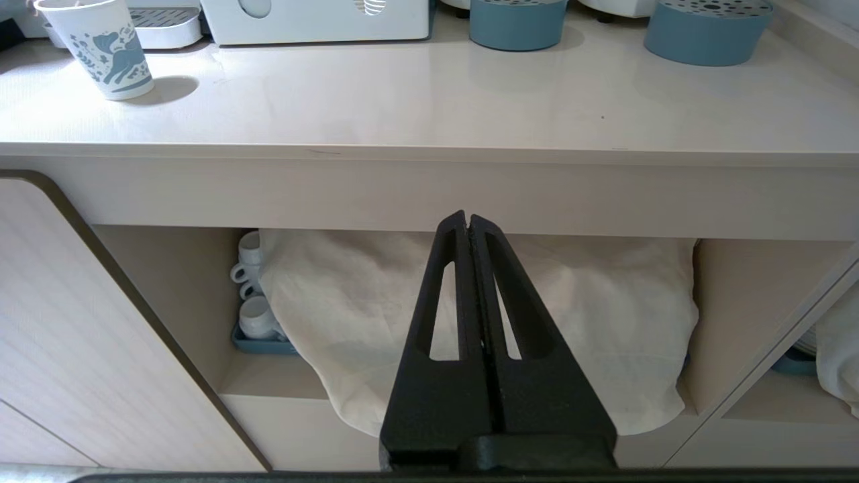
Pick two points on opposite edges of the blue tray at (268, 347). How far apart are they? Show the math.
Actual span: about 11.2 cm
Endpoints: (231, 334), (291, 355)
Apparent span = sqrt((291 - 231)^2 + (355 - 334)^2) = 64 px
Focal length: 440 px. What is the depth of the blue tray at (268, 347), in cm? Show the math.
Depth = focal length * actual span / apparent span = 440 * 11.2 / 64 = 77.0 cm
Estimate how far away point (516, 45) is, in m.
0.529
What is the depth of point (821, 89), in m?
0.438
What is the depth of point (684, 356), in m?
0.696
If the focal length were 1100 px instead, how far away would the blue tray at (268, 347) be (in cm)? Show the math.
Depth = focal length * actual span / apparent span = 1100 * 11.2 / 64 = 192.5 cm
